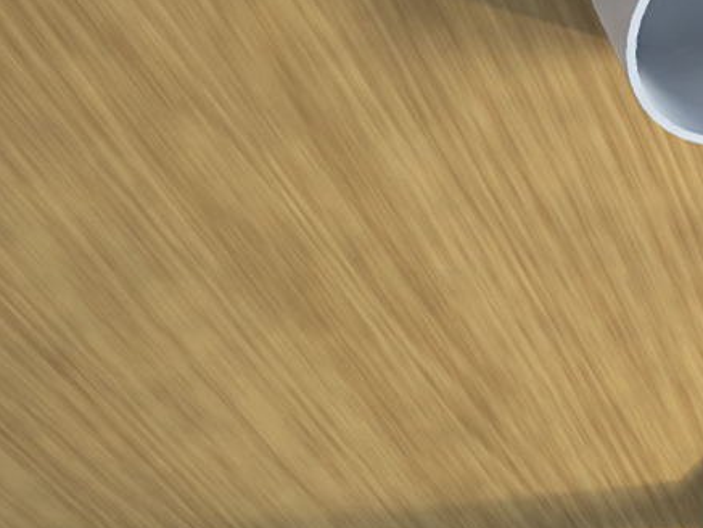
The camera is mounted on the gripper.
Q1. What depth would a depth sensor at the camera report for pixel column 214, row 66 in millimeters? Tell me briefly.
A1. Approximately 424 mm.

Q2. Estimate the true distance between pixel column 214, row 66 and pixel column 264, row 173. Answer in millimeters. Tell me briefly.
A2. Best guess: 55 mm.

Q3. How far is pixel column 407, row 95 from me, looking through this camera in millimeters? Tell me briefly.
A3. Maybe 423 mm.

